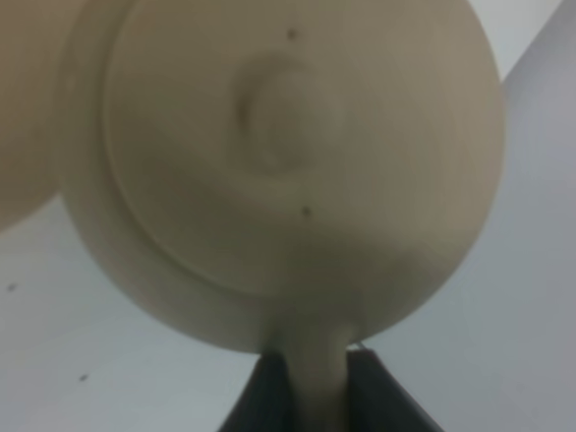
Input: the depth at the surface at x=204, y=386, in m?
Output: 0.418 m
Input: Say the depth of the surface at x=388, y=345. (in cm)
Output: 52.9 cm
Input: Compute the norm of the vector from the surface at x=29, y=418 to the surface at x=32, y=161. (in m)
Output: 0.161 m
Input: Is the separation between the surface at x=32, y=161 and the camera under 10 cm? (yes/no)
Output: no
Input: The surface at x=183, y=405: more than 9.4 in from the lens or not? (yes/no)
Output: yes
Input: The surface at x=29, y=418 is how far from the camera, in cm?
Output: 30.9 cm
